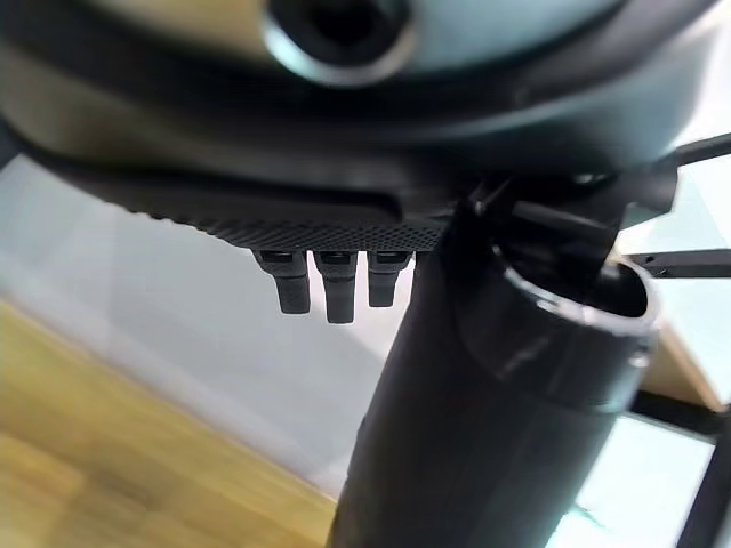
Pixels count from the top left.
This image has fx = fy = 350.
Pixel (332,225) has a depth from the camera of 77 millimeters.
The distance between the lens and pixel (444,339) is 62 millimeters.
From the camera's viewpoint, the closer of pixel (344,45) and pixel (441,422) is pixel (344,45).
